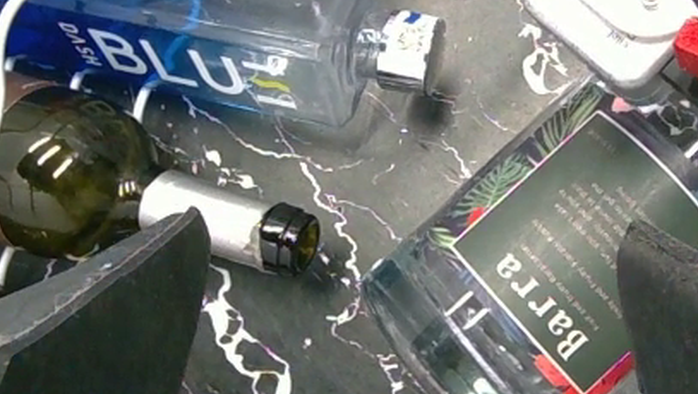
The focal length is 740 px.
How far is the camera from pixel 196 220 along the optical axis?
0.149m

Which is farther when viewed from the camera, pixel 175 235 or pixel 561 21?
pixel 561 21

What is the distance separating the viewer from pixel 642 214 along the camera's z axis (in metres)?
0.230

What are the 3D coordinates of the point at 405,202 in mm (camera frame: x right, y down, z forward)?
(27, 2, 343)

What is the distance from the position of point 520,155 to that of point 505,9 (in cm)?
12.4

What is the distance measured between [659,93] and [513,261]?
8.1 cm

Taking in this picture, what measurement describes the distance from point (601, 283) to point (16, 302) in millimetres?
179

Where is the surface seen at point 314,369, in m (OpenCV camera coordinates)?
(-0.014, 0.076, 0.340)

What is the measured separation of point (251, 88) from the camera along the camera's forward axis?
1.060 ft

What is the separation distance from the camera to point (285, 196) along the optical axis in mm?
359

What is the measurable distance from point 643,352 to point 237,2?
0.736ft

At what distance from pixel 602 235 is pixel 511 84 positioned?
0.125 m

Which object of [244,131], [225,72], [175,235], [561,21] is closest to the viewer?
[175,235]

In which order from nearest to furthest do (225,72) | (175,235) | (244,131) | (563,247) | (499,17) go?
(175,235)
(563,247)
(225,72)
(499,17)
(244,131)

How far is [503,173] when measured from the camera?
249mm

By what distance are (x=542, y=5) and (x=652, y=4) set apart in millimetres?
28

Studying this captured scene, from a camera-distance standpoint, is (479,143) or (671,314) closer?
(671,314)

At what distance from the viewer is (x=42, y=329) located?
93mm

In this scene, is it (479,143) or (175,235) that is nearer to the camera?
(175,235)

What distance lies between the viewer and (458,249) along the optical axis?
9.58 inches

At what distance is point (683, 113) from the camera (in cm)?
23.3

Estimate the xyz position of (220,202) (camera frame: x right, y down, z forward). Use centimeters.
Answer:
(-5.1, 0.2, 30.8)

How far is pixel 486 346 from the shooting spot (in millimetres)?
238
